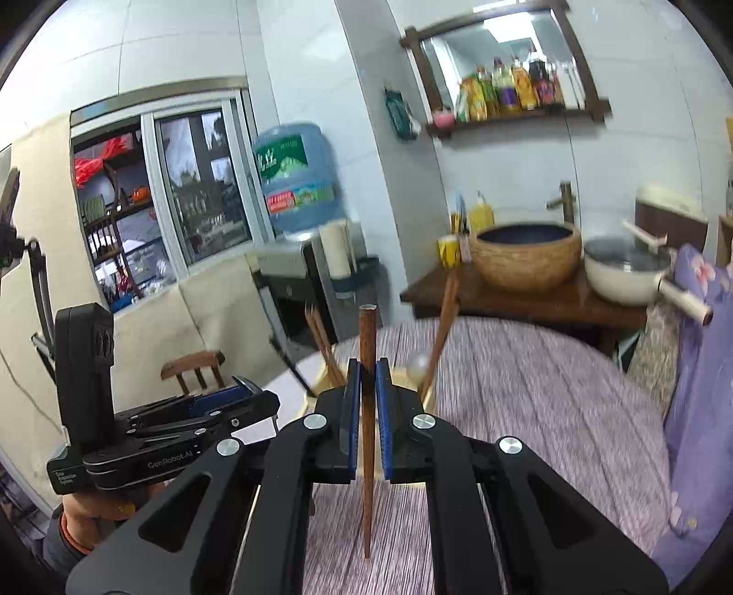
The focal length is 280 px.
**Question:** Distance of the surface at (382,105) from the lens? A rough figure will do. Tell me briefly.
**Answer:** The scene depth at the surface at (382,105) is 84 cm.

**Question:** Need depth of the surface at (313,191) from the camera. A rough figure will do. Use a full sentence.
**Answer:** The range from the camera to the surface at (313,191) is 89 cm.

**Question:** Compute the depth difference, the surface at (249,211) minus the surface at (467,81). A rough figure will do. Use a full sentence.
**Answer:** Relative to the camera, the surface at (249,211) is deeper than the surface at (467,81) by 28 cm.

